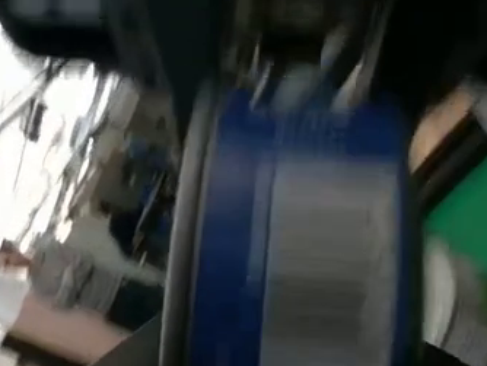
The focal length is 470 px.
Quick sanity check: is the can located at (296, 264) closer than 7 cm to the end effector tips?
yes

